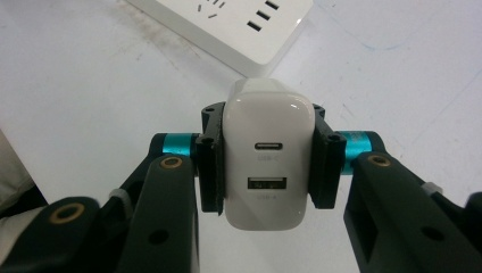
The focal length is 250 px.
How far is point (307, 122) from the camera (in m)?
0.092
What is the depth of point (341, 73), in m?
0.232
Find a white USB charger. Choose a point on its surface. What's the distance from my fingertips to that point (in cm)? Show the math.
Where the fingertips would meet: at (260, 150), depth ≈ 11.2 cm
White USB charger: at (265, 154), depth ≈ 9.5 cm
Ahead = object depth − fingertip depth = 9.5 − 11.2 = -1.7 cm
Right of the fingertips ≈ 0.1 cm
Down from the fingertips ≈ 0.0 cm
Distance = √(ahead² + right² + down²) = √((-1.7)² + 0.1² + 0.0²) = 1.7 cm
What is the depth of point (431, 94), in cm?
23.1
